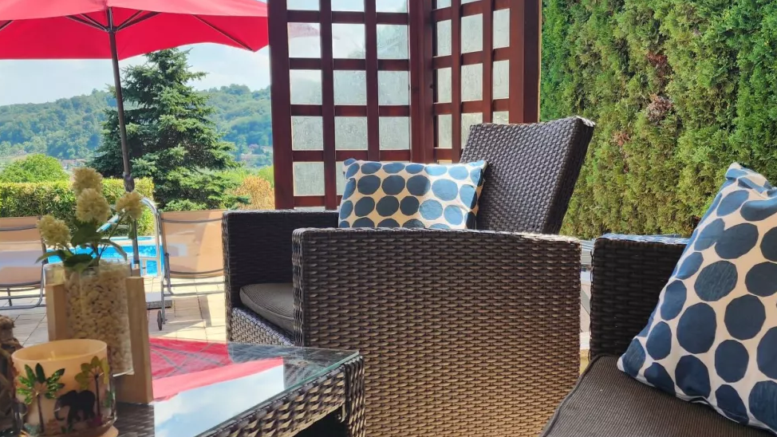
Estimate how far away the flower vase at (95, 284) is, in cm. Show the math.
Endpoints: (77, 168), (117, 375)
Real size ~ 27.8 cm
Size in pixels = sqrt((117 - 77)**2 + (375 - 168)**2) = 211 px
Focal length ~ 850 px
Distance from the camera = focal length * real size / size in pixels = 850 * 27.8 / 211 = 112.0 cm
